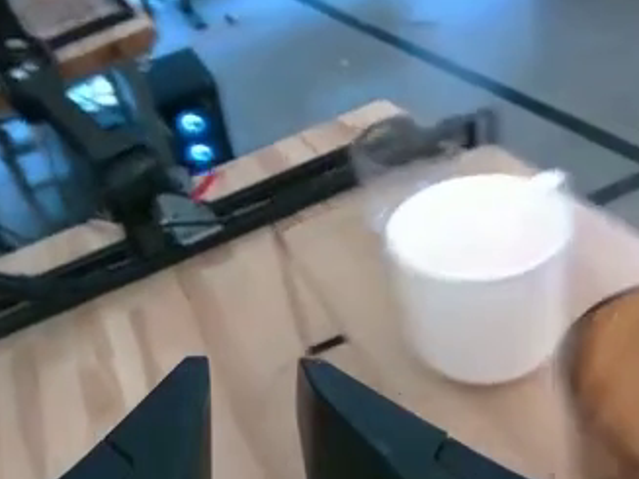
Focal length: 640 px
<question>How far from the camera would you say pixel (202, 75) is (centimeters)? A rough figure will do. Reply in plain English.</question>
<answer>The depth is 226 cm.</answer>
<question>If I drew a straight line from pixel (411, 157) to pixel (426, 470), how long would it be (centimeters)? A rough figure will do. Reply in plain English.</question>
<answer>53 cm</answer>
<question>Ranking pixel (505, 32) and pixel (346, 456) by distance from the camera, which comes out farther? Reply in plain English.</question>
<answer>Pixel (505, 32) is further away.</answer>
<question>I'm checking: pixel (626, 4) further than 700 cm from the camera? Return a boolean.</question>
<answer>False</answer>
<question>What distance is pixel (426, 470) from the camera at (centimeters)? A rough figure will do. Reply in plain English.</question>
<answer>7 cm.</answer>
